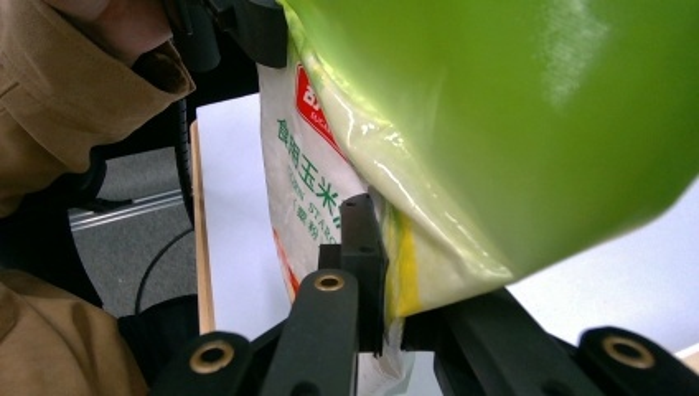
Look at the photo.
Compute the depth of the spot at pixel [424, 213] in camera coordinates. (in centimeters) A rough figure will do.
7
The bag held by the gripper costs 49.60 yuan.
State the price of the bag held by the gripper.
49.60 yuan
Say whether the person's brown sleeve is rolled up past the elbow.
No, it reaches the wrist.
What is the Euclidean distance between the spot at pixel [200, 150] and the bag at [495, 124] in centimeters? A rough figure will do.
42
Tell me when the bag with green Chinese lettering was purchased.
The photo can't show when the bag was purchased.
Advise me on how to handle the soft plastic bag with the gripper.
Grip gently to avoid tearing it.
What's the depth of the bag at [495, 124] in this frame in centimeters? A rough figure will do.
6
